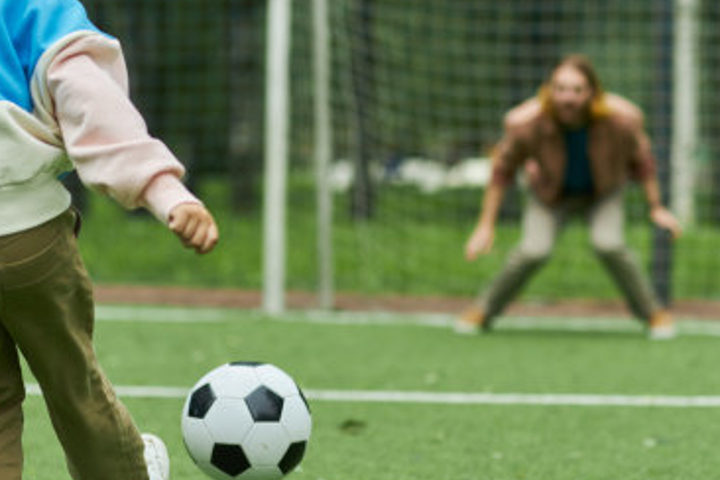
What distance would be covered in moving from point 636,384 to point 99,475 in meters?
3.78

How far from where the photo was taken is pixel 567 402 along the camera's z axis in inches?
238

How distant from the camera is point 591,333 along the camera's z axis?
8.50m

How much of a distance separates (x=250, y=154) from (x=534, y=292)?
220 inches

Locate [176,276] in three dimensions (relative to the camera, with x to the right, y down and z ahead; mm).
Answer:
(-1388, 275, 11838)

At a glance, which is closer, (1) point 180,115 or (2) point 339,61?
(2) point 339,61

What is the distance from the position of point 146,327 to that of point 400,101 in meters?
3.26

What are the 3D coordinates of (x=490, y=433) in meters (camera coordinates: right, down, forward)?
(0.45, 0.66, 5.35)

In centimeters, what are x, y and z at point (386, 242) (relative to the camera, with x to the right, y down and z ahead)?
(19, 2, 1094)

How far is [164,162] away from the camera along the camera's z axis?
2.83 meters

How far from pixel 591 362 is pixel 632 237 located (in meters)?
6.74

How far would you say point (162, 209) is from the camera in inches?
110

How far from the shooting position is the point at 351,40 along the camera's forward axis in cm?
1011

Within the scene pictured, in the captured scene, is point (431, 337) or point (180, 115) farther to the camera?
point (180, 115)

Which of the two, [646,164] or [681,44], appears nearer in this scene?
[646,164]

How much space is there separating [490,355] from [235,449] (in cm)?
414

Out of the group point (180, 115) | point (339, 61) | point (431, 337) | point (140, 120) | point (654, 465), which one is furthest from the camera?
point (180, 115)

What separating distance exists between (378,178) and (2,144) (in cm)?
806

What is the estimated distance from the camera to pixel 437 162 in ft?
39.8

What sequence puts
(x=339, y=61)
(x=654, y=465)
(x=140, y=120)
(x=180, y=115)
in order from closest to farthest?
(x=140, y=120) → (x=654, y=465) → (x=339, y=61) → (x=180, y=115)

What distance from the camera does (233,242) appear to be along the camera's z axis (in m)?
14.4

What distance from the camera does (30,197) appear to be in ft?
9.44

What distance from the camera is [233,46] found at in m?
16.1
